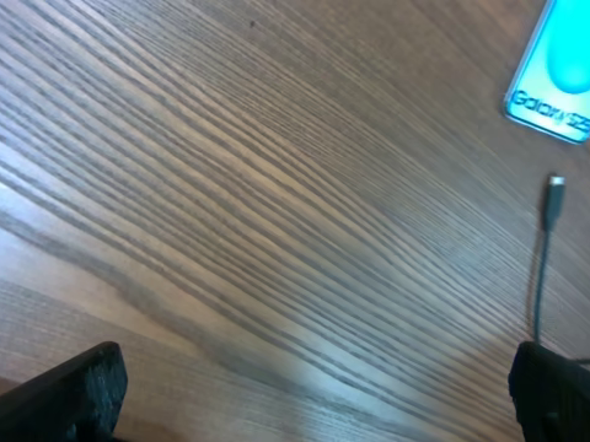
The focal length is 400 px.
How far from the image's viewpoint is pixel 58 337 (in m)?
0.247

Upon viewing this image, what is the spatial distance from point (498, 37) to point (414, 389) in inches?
10.22

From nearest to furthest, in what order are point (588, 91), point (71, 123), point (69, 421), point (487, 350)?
point (69, 421)
point (71, 123)
point (588, 91)
point (487, 350)

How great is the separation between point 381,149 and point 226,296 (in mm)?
133

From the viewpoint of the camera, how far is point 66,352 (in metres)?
0.252

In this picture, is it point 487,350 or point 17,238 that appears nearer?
point 17,238

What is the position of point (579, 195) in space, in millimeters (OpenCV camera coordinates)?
(205, -18, 272)

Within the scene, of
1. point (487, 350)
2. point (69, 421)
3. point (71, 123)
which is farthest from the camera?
point (487, 350)

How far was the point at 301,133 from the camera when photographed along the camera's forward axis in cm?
22.6

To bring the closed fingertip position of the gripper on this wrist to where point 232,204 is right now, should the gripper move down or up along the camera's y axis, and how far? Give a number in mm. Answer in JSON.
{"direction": "up", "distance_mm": 44}

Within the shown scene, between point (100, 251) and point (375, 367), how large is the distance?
0.205m

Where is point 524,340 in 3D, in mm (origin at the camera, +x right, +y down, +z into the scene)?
(189, 99, 314)

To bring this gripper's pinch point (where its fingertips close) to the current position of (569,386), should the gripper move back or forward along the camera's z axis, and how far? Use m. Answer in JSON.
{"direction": "back", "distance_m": 0.024}

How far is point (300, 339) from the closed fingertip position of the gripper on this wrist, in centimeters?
18.8

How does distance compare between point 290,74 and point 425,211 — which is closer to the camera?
point 290,74

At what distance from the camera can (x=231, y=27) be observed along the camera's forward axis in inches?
7.92

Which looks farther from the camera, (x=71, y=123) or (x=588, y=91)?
(x=588, y=91)

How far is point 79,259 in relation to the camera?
232 millimetres

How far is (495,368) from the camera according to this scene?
320 mm

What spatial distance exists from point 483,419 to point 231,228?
28.5 centimetres

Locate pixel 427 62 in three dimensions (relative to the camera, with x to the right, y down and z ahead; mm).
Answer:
(75, -91, 222)

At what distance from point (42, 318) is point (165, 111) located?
0.143m

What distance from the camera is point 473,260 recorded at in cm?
27.7

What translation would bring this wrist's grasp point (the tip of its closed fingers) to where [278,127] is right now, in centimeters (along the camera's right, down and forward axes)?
(-1.4, -8.6, 12.8)

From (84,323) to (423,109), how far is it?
23.9 centimetres

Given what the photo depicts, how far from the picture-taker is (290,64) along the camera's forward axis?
0.212 m

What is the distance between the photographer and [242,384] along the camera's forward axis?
0.927ft
